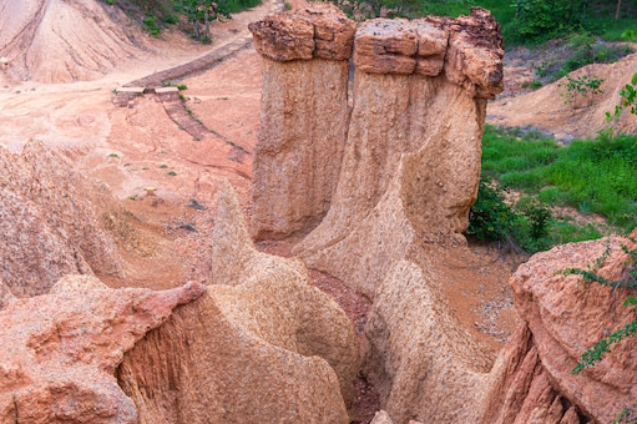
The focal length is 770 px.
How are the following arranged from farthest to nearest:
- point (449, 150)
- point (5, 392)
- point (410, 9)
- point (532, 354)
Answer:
point (410, 9), point (449, 150), point (532, 354), point (5, 392)

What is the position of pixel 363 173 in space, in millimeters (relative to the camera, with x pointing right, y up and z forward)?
(620, 526, 10653)

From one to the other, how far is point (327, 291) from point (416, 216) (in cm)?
150

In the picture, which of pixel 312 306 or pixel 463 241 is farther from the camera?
pixel 463 241

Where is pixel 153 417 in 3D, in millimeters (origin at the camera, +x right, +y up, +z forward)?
(-1185, -1476, 5564)

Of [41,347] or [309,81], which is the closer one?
[41,347]

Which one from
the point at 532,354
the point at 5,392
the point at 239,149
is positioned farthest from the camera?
the point at 239,149

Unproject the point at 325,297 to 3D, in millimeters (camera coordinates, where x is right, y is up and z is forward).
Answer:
(78, -895, 8098)

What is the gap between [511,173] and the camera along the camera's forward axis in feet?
51.5

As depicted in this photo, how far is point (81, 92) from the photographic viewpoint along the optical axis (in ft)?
71.6

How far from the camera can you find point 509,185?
15.4 m

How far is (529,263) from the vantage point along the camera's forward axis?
5.92 meters

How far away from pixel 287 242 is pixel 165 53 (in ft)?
52.9

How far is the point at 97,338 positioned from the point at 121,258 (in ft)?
14.7

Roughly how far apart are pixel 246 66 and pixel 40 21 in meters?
6.69

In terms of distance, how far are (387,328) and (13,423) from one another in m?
4.37

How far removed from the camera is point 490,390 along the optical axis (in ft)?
20.4

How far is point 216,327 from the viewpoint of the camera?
6.20m

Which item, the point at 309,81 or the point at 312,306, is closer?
the point at 312,306

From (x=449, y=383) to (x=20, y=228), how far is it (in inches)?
184

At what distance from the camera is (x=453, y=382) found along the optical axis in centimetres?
689

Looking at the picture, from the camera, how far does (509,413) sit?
592cm

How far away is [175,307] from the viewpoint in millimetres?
5802
